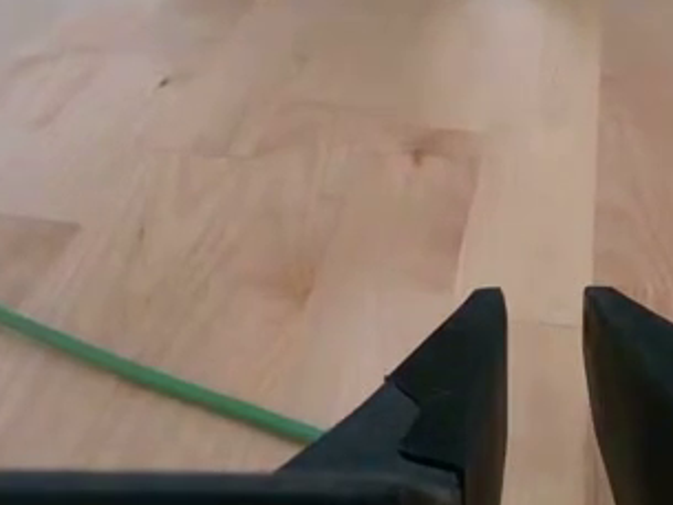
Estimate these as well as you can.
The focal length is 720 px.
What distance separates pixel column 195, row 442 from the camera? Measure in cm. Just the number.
21.7

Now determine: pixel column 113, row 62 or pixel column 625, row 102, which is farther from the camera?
pixel column 113, row 62

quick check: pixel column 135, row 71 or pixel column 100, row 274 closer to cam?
pixel column 100, row 274

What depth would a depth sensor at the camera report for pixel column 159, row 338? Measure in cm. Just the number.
24.4

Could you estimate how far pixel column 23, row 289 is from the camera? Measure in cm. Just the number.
26.6

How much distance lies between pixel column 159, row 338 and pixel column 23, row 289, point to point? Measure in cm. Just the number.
5.6

